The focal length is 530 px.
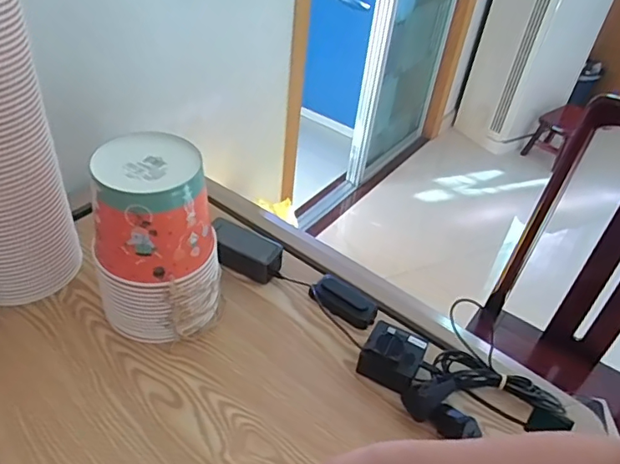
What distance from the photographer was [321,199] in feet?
7.629

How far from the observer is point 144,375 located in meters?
0.705

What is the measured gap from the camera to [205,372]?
2.353 ft

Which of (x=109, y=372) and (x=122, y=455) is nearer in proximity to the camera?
(x=122, y=455)

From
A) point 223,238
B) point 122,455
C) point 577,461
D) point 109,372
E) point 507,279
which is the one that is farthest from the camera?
point 507,279

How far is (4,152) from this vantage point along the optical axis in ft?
2.151

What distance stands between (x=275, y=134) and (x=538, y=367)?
0.934 meters

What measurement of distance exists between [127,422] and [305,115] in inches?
85.04

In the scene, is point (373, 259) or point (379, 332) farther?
point (373, 259)

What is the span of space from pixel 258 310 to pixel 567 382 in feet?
2.876

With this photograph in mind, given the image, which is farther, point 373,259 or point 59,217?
point 373,259

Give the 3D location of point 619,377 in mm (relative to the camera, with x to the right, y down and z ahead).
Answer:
(726, 342, 1250)

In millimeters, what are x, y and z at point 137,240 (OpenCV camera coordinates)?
(-203, 10, 628)

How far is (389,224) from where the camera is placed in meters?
2.264

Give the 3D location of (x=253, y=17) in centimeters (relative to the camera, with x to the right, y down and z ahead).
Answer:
(-15.0, -57.2, 141.7)

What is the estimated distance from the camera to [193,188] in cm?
64.5

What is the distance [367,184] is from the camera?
245.5cm

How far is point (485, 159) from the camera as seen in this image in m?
2.686

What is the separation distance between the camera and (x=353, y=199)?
238.1cm

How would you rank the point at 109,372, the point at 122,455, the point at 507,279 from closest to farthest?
the point at 122,455, the point at 109,372, the point at 507,279

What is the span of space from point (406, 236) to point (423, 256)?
4.71 inches

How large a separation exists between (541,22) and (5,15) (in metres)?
2.387

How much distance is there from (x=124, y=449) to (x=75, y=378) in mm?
125
